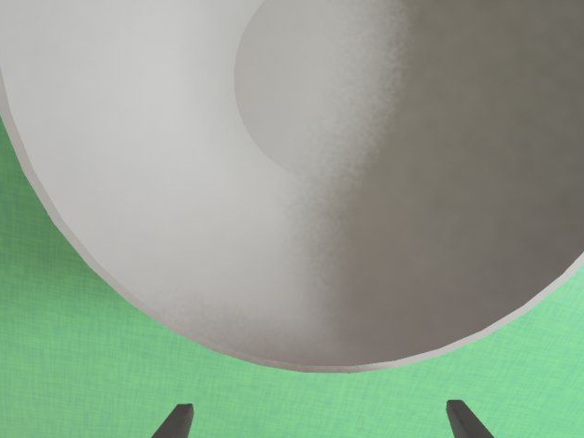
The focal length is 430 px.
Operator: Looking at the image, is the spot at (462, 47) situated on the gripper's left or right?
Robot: right
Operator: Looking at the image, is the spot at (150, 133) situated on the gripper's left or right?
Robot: left
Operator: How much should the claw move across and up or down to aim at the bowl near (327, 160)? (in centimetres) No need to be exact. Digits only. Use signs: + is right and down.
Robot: [+0, -7]
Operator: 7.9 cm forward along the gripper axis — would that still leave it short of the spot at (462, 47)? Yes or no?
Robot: no
